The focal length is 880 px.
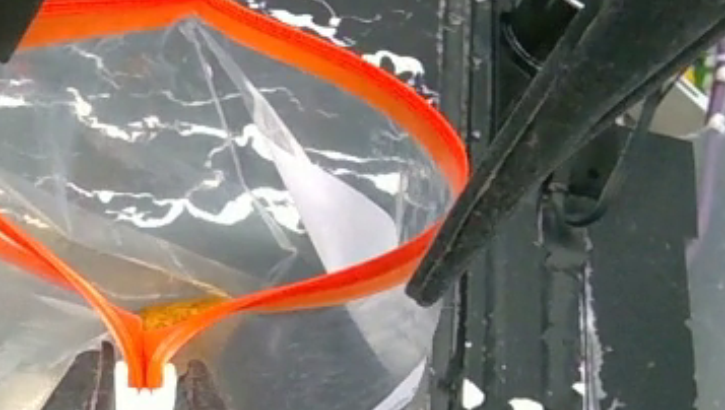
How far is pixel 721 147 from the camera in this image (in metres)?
0.561

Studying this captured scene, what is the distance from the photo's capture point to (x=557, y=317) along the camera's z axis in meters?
0.481

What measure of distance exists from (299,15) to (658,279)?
245mm

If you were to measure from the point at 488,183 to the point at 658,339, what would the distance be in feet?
1.280

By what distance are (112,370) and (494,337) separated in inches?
14.06

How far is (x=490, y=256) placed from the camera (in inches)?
19.26

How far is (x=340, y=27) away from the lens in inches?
21.11

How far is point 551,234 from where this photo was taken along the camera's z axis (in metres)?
0.504

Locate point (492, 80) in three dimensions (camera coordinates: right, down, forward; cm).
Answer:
(7.0, -7.0, 53.6)

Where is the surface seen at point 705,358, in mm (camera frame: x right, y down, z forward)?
(170, 79, 491)

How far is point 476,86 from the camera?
0.535m

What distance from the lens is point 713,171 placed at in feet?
1.809

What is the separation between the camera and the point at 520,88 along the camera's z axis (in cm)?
53.7

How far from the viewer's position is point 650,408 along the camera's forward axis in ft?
1.533

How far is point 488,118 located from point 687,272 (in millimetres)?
132

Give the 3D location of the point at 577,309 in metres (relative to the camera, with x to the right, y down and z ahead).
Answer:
(0.107, 0.055, 0.486)
